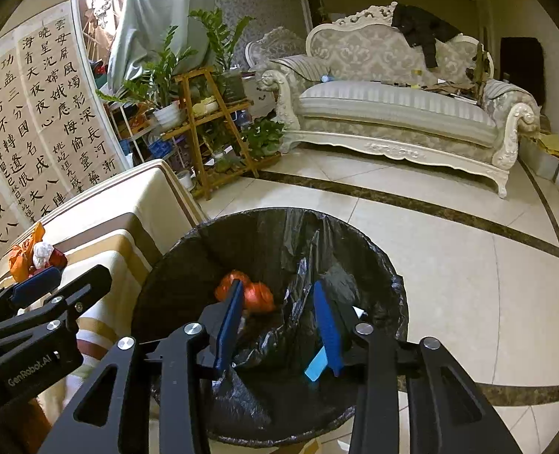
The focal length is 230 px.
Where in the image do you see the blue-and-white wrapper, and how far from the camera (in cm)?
(318, 365), 20.7 cm

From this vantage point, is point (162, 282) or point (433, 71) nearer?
point (162, 282)

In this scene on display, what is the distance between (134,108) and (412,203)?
179.8 centimetres

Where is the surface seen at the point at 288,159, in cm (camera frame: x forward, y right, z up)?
(157.2, 6.0, 47.2)

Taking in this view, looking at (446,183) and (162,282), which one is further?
(446,183)

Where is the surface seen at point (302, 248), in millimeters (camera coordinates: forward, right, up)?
(286, 29, -27)

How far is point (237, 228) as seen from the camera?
12.12 inches

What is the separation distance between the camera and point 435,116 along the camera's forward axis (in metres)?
0.914

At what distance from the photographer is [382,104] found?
3.440 ft

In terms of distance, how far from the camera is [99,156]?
0.829 meters

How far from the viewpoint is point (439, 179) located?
1144mm

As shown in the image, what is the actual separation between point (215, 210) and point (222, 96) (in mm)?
663

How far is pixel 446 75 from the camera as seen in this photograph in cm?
106.2

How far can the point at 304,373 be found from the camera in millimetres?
207

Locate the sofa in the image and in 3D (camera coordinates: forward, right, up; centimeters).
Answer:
[408,112], at (99.3, 70.3, 62.7)

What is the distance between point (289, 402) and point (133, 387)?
0.558 ft

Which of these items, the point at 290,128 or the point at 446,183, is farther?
the point at 290,128

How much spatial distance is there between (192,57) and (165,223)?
1.471 meters

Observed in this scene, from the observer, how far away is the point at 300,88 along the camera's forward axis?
1.304 meters
